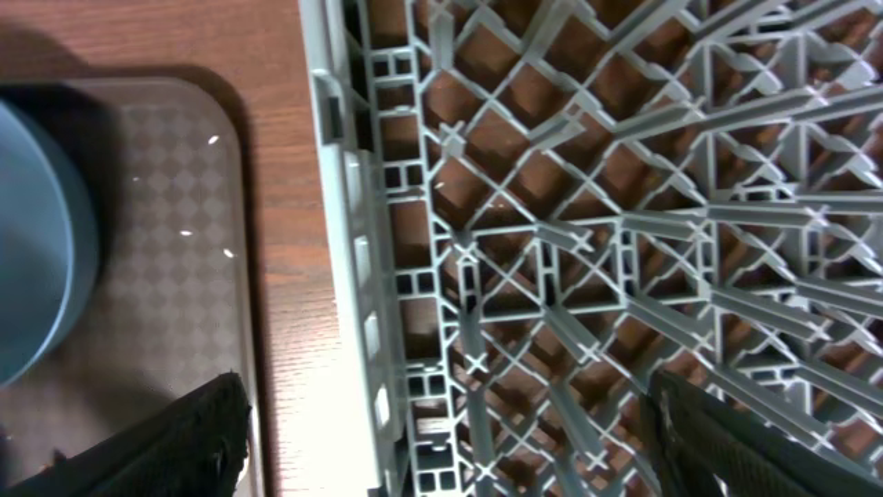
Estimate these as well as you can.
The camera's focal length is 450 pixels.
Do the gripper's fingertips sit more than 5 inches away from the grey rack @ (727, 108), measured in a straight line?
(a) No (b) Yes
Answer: (b)
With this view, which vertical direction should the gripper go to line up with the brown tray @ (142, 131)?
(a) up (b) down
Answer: (a)
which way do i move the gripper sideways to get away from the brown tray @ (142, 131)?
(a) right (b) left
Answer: (a)
